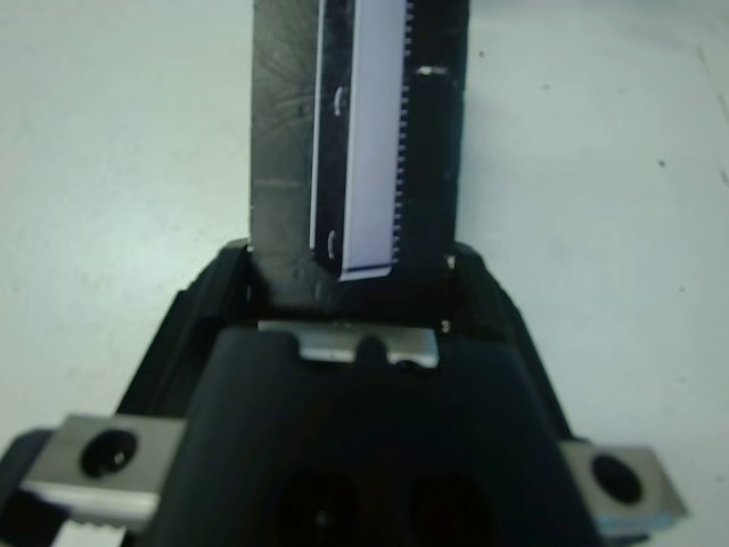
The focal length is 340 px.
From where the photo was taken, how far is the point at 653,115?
13.7 centimetres

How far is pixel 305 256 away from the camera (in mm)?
90

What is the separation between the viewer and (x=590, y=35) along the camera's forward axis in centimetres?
14.5

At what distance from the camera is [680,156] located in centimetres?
13.3

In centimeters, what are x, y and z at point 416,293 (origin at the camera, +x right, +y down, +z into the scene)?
(1.8, 0.5, 9.0)

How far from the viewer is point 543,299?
0.112 m

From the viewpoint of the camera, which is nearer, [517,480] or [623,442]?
[517,480]

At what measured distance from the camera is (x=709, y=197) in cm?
12.9

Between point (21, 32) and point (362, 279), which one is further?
point (21, 32)

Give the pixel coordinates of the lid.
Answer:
[354,127]

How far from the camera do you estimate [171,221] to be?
0.110 metres

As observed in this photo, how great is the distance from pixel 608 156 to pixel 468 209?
0.210 feet

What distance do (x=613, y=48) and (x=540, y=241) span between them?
10.6 cm

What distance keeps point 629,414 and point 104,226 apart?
0.179m

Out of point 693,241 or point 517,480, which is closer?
point 517,480

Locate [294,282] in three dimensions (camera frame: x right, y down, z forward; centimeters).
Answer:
(-1.4, 0.2, 9.1)

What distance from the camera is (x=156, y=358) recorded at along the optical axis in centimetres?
6.6

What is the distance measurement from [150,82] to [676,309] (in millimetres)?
206
